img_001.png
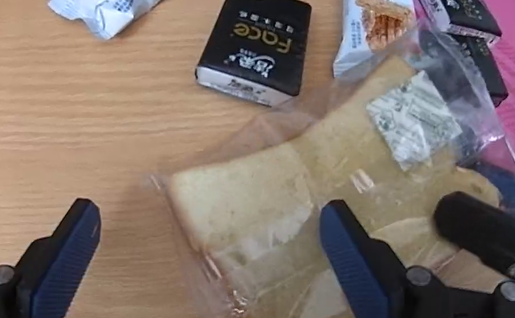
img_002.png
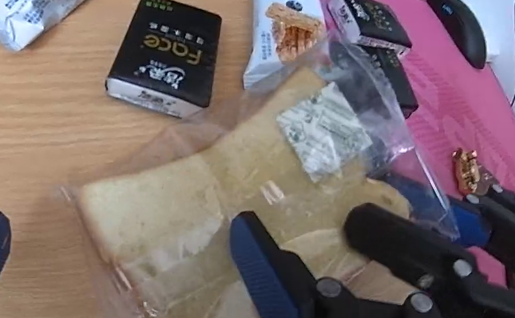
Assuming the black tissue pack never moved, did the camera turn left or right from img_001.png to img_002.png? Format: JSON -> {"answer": "right"}
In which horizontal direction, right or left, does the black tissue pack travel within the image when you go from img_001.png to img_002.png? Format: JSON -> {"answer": "left"}
